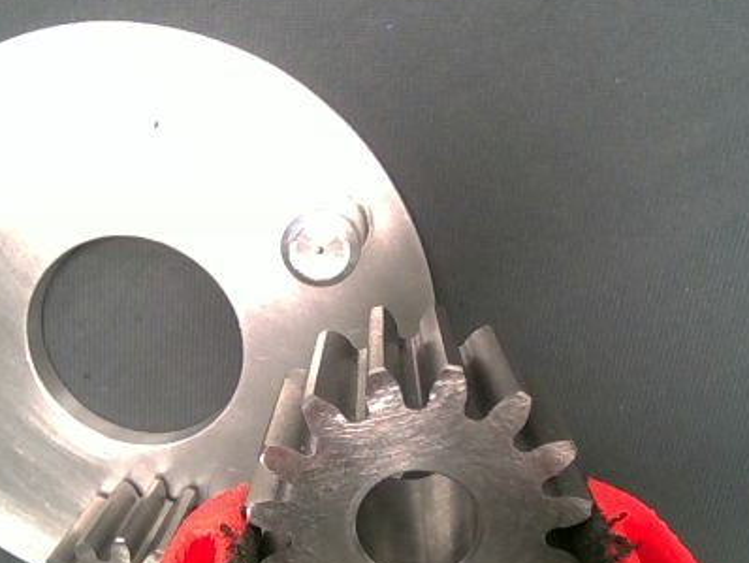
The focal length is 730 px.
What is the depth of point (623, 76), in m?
0.147
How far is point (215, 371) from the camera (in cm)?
16.7
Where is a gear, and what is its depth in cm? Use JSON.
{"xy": [405, 501], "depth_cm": 9.4}
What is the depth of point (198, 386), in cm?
16.8
